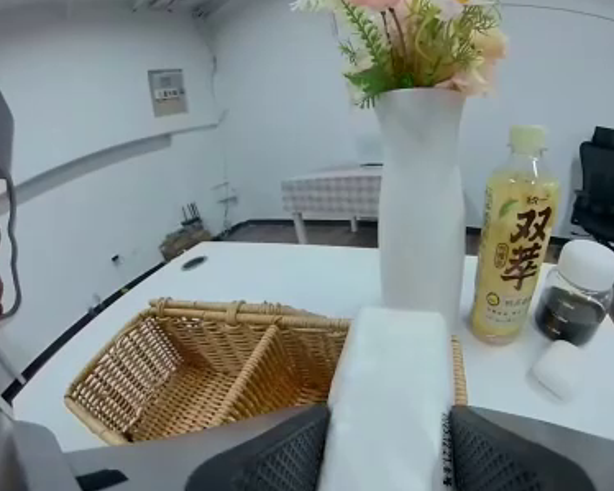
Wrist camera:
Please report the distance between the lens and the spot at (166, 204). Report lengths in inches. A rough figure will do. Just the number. 110
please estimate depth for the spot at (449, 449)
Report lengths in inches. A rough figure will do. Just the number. 3
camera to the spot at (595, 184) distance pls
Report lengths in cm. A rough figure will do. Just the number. 102
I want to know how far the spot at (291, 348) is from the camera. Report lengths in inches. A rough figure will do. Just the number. 7
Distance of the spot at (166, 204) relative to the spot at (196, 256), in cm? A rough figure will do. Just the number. 256
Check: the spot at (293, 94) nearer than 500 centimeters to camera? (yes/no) Yes
